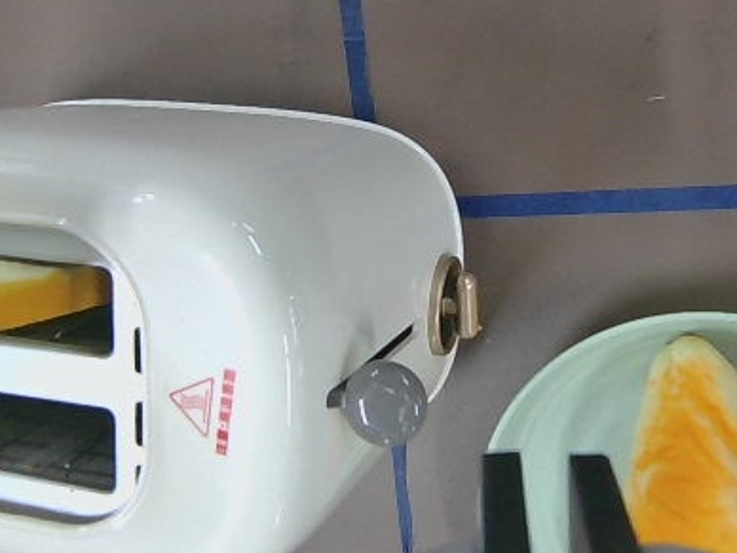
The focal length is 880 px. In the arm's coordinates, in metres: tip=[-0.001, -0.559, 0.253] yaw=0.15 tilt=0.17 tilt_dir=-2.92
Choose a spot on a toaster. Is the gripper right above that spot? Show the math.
Toaster: at (154, 436)
Spot straight below the gripper: (598, 258)
Offset right in the picture ≈ -0.129 m
Offset up in the picture ≈ -0.026 m
Picture right, in the arm's axes = (cos(yaw), sin(yaw)) = (cos(0.15), sin(0.15)) = (0.989, 0.149)
Picture up, in the arm's axes = (-sin(yaw), cos(yaw)) = (-0.149, 0.989)
Move = offset right * picture right + offset up * picture up = -0.129 * (0.989, 0.149) + (-0.026) * (-0.149, 0.989) = (-0.124, -0.045) m
Target = tip + move = (-0.001, -0.559) + (-0.124, -0.045) = (-0.125, -0.604) m
Distance to move = sqrt((-0.124)^2 + (-0.045)^2) = 0.132 m
Lined up (within 0.02 m)? 0.132 >= 0.02, so no
